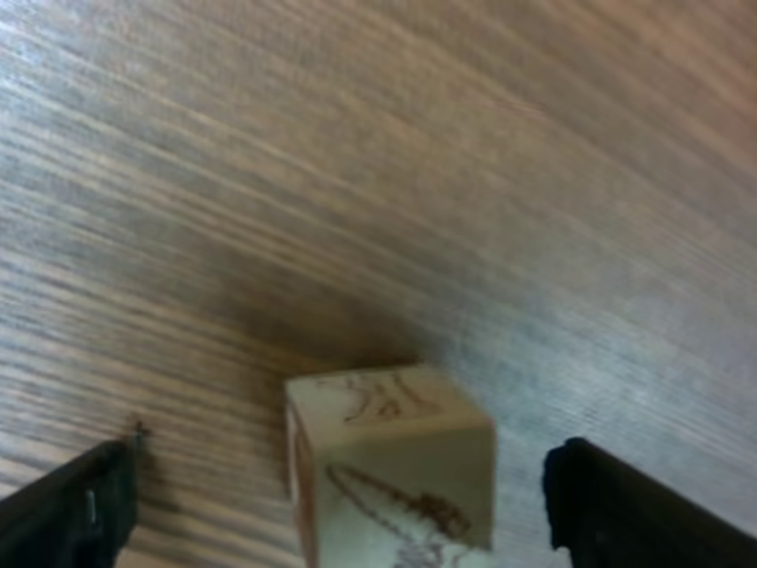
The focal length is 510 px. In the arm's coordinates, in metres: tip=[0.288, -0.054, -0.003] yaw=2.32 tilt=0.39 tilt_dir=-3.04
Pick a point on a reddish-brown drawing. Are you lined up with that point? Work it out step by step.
Reddish-brown drawing: at (387, 401)
Going straight down, the gripper lands at: (339, 467)
Offset right in the picture ≈ 0.007 m
Offset up in the picture ≈ 0.015 m
Picture right, in the arm's axes = (cos(yaw), sin(yaw)) = (cos(2.32), sin(2.32)) = (-0.681, 0.732)
Picture up, in the arm's axes = (-sin(yaw), cos(yaw)) = (-0.732, -0.681)
Move = offset right × picture right + offset up × picture up = 0.007 × (-0.681, 0.732) + 0.015 × (-0.732, -0.681) = (-0.016, -0.005) m
Target = tip + move = (0.288, -0.054) + (-0.016, -0.005) = (0.272, -0.059) m
Length of the move = √((-0.016)² + (-0.005)²) = 0.017 m
Lined up (within 0.02 m)? 0.017 < 0.02, so yes
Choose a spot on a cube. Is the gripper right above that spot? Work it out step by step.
Cube: at (391, 434)
Going straight down, the gripper lands at: (339, 467)
Offset right in the picture ≈ 0.003 m
Offset up in the picture ≈ 0.015 m
Picture right, in the arm's axes = (cos(yaw), sin(yaw)) = (cos(2.32), sin(2.32)) = (-0.681, 0.732)
Picture up, in the arm's axes = (-sin(yaw), cos(yaw)) = (-0.732, -0.681)
Move = offset right × picture right + offset up × picture up = 0.003 × (-0.681, 0.732) + 0.015 × (-0.732, -0.681) = (-0.013, -0.008) m
Target = tip + move = (0.288, -0.054) + (-0.013, -0.008) = (0.275, -0.062) m
Length of the move = √((-0.013)² + (-0.008)²) = 0.015 m
Lined up (within 0.02 m)? 0.015 < 0.02, so yes
